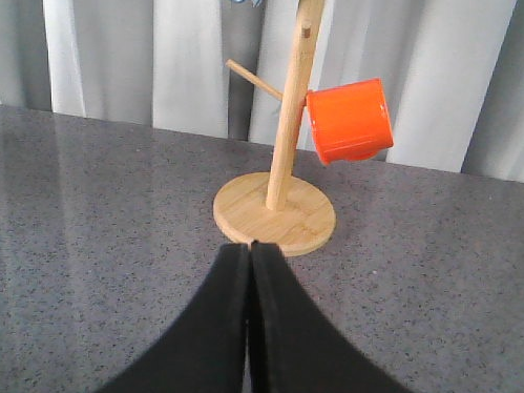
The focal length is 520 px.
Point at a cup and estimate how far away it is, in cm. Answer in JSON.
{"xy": [348, 115], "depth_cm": 45.9}
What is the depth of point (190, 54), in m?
0.633
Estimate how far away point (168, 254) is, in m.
0.495
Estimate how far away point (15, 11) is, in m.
0.653
